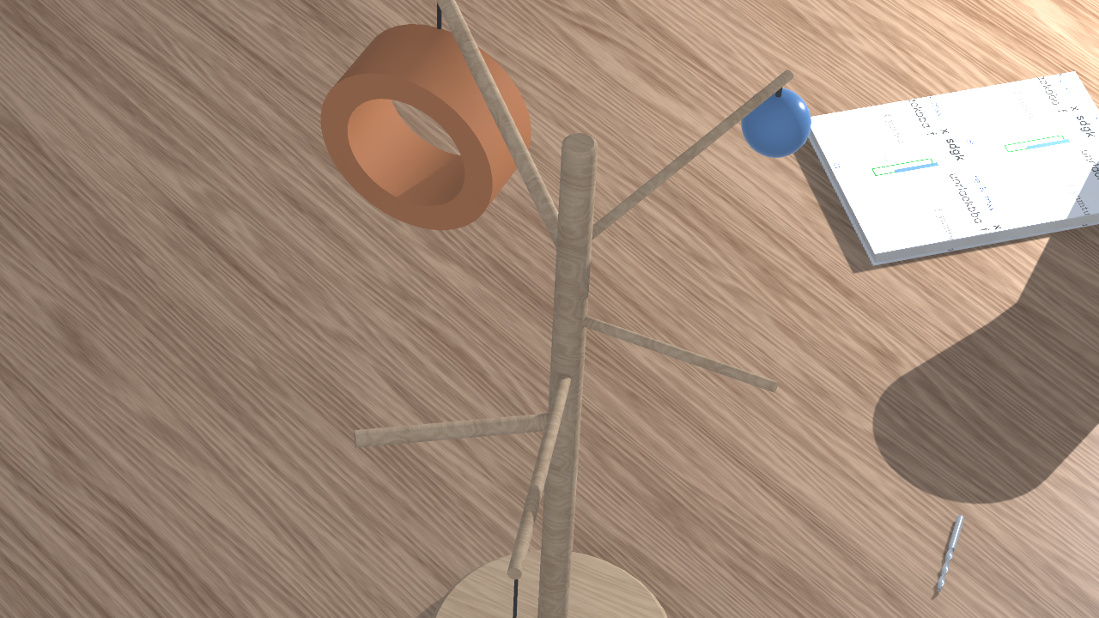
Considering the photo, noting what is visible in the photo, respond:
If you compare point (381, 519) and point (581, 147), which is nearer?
point (581, 147)

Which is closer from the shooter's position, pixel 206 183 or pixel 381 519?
pixel 381 519

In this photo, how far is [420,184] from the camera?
68.54 inches

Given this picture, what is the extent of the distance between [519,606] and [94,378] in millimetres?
349

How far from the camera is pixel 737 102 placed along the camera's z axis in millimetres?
2233

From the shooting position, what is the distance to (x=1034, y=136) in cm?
220.0

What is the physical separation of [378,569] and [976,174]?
0.557 meters

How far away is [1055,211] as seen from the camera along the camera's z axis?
2146 mm

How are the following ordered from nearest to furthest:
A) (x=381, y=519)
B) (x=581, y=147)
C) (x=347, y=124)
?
(x=581, y=147) < (x=347, y=124) < (x=381, y=519)

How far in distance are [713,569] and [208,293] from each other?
16.33 inches

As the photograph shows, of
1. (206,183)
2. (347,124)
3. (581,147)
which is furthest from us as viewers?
(206,183)

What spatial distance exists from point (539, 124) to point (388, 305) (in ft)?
0.706

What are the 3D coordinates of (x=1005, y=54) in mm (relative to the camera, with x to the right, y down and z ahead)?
(347, -194, 2282)

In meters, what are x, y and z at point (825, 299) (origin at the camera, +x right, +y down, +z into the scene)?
(0.193, -0.006, 2.093)

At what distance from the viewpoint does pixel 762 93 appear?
1.669m

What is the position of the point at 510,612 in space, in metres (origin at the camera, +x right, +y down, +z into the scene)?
(-0.024, 0.190, 1.874)

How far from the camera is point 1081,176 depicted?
2.173 metres

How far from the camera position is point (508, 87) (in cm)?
169.3

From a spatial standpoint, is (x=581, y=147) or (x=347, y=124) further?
(x=347, y=124)

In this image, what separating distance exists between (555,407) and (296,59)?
683 mm

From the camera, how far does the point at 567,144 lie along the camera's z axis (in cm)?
155.4

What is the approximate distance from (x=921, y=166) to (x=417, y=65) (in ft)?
1.998

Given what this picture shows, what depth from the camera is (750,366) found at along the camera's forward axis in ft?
6.714
